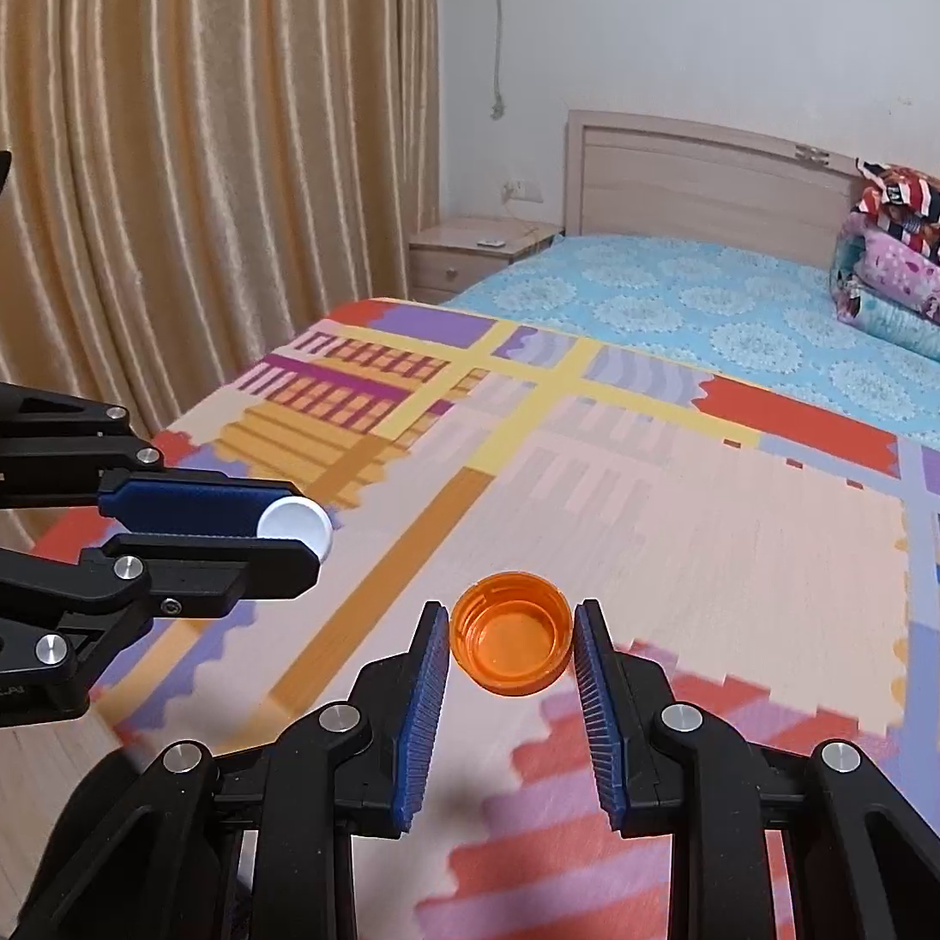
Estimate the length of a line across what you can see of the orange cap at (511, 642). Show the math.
Real size ≈ 3.1 cm
Opposite edges: (511, 571), (511, 696)
Apparent size = 696 - 571 = 125 px
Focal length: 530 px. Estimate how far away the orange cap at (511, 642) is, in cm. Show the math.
Distance from the camera = focal length · real size / apparent size = 530 · 3.1 / 125 = 13.1 cm
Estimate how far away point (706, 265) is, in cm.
151.6
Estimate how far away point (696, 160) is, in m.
1.511
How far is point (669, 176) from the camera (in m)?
1.600
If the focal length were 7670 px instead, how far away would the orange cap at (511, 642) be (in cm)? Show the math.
Distance from the camera = focal length · real size / apparent size = 7670 · 3.1 / 125 = 190.2 cm
